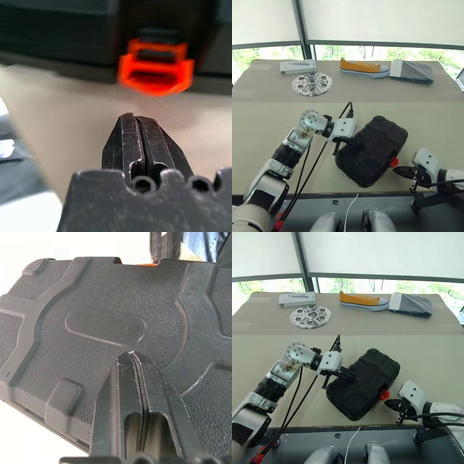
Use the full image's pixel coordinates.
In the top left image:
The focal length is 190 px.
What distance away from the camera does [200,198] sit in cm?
4.6

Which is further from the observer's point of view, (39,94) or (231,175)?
(39,94)

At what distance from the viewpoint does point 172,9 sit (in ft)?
0.25

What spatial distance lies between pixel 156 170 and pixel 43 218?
258 millimetres

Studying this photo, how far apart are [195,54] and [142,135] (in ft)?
0.15

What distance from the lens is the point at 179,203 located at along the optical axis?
0.149ft

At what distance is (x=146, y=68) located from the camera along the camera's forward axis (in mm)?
84

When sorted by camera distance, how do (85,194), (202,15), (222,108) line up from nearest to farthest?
(85,194)
(202,15)
(222,108)

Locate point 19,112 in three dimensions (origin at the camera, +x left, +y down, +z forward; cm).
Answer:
(6.2, -0.2, 12.5)

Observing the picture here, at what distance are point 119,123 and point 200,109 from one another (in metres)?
0.06

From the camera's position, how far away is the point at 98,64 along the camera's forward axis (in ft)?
0.31

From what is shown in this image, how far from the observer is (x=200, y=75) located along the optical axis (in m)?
0.09

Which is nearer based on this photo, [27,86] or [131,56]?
[131,56]

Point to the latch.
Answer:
(155, 72)

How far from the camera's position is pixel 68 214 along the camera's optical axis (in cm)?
4.3

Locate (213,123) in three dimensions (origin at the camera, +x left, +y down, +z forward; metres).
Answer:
(-0.056, 0.004, 0.109)

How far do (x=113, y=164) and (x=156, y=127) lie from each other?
0.03 m

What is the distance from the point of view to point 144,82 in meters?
0.09
